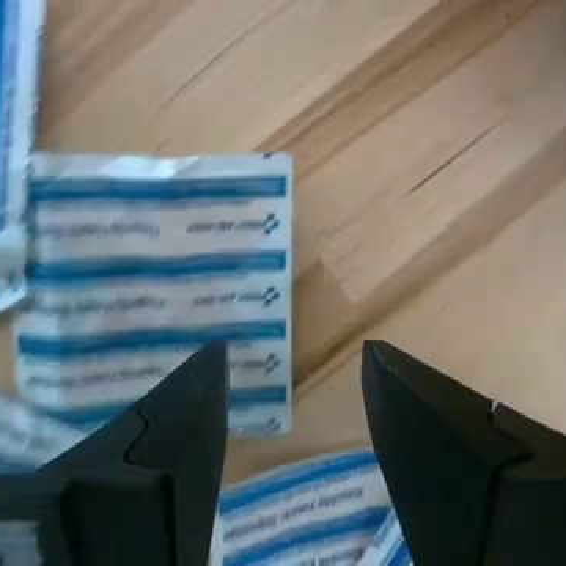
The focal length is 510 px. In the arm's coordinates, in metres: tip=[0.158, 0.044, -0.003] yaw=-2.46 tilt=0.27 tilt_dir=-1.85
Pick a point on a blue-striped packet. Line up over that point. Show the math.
Blue-striped packet: at (159, 283)
Going straight down, the gripper lands at: (292, 352)
Offset right in the image: about -0.030 m
Offset up in the image: about 0.018 m
Image right, in the arm's axes = (cos(yaw), sin(yaw)) = (cos(-2.46), sin(-2.46)) = (-0.777, -0.630)
Image up, in the arm's axes = (-sin(yaw), cos(yaw)) = (0.630, -0.777)
Move = offset right * image right + offset up * image up = -0.030 * (-0.777, -0.630) + 0.018 * (0.630, -0.777) = (0.035, 0.005) m
Target = tip + move = (0.158, 0.044) + (0.035, 0.005) = (0.193, 0.049) m
Distance to move = sqrt(0.035^2 + 0.005^2) = 0.035 m
Lined up before the move (within 0.02 m)? 0.035 >= 0.02, so no
